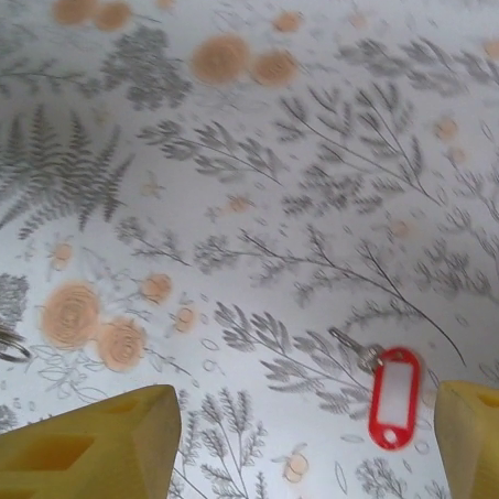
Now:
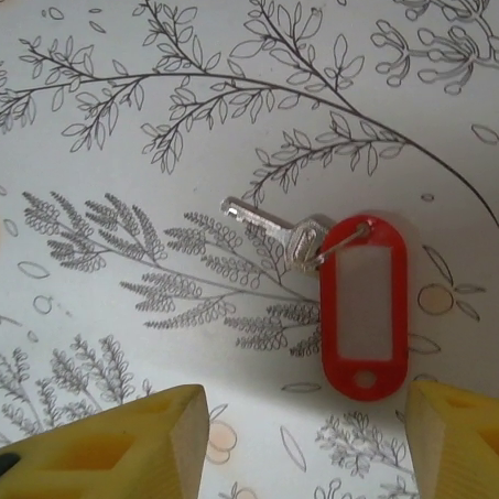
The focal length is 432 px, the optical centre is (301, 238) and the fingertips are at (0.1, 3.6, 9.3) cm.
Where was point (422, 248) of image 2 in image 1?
[427, 370]
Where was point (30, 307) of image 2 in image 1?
[200, 366]
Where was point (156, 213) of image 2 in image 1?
[291, 327]
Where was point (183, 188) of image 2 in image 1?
[308, 317]
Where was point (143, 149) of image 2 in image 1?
[292, 294]
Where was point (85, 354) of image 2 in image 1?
[226, 399]
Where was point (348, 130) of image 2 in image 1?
[398, 306]
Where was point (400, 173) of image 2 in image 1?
[420, 331]
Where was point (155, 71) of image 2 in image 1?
[307, 259]
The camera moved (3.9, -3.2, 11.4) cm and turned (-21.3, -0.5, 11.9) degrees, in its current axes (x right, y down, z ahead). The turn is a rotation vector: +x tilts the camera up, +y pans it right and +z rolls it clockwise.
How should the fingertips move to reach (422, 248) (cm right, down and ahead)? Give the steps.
In image 1: (427, 370)
Lens distortion: small
Corrected for the turn = (427, 370) rotated by (21.3, 0.5, -11.9) degrees = (435, 179)
Parallax in y = 179 − 248 = -69 px
Pixels from centre = 179 − 238 = -59 px
Depth = (focal length × move down − pixels from centre × move ahead) / parallax = (432 × (-3.2) − (-59) × 11.4) / (-69) = (-1382.4 − (-672.6)) / (-69) = -709.8 / (-69) = 10.3 cm
Right of the camera = (x − centre x) × depth / focal length = (422 − 301) × 10.3 / 432 = 2.9 cm
Down from the camera = (y − centre y) × depth / focal length = (248 − 238) × 10.3 / 432 = 0.2 cm
From the fingertips = (right, down, depth) − fingertips = (2.9, 0.2, 10.3) − (0.1, 3.6, 9.3) = (2.8, -3.4, 1.0) cm
Between the fingers? no
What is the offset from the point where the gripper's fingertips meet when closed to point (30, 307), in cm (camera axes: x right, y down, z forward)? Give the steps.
In image 1: (200, 366)
Lens distortion: small
Corrected for the turn = (200, 366) rotated by (21.3, 0.5, -11.9) degrees = (219, 219)
Parallax in x = 219 − 30 = 189 px
Pixels from centre = 219 − 301 = -82 px
Depth = (focal length × move right − pixels from centre × move ahead) / parallax = (432 × 3.9 − (-82) × 11.4) / 189 = (1684.8 − (-934.8)) / 189 = 2619.6 / 189 = 13.9 cm
Right of the camera ≈ -8.9 cm
Down from the camera ≈ 2.3 cm
From the fingertips = (right, down, depth) − fingertips = (-8.9, 2.3, 13.9) − (0.1, 3.6, 9.3) = (-9.0, -1.3, 4.6) cm
Between the fingers? no
